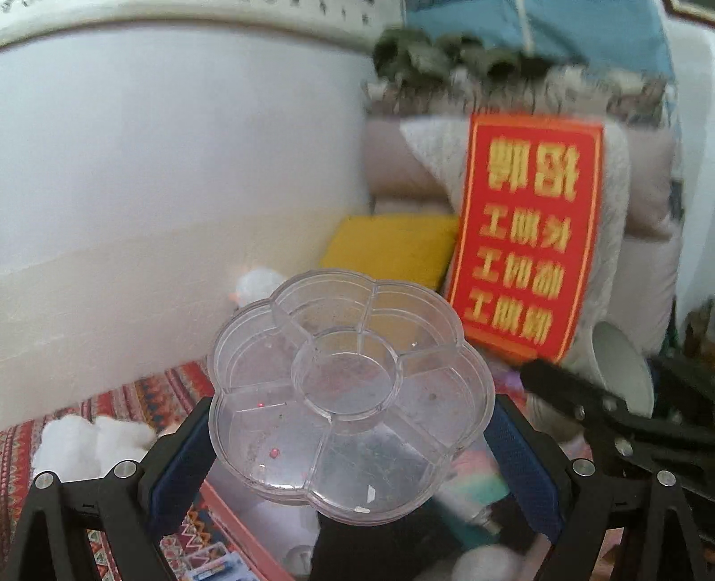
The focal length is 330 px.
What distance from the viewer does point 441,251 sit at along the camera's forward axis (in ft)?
2.529

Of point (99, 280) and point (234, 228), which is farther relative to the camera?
point (234, 228)

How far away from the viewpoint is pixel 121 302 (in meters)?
0.605

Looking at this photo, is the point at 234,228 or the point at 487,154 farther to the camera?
the point at 234,228

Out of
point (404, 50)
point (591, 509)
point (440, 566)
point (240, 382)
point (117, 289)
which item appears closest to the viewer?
point (591, 509)

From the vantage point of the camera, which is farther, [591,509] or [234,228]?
[234,228]

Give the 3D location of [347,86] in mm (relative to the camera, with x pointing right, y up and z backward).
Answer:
(-32, 664, -886)

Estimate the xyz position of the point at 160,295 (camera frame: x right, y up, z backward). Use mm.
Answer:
(-451, 11, -669)

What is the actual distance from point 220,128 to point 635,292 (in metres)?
0.996

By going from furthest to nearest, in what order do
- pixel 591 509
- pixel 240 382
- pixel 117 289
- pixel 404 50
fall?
pixel 404 50 > pixel 117 289 > pixel 240 382 > pixel 591 509

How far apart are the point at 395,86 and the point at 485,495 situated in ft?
3.136

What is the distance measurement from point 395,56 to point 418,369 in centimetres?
105.3

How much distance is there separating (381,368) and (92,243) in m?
0.731

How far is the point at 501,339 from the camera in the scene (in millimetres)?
674

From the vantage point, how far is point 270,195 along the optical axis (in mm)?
813

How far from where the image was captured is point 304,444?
0.085 m

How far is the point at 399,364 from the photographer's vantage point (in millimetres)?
97

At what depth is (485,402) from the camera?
92 mm

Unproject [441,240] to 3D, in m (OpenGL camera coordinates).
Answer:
(0.200, 0.142, -0.771)

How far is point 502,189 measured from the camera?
63.0cm

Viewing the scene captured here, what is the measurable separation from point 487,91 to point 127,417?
3.469ft

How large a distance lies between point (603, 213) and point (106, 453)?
0.922m

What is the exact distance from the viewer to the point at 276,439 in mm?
87
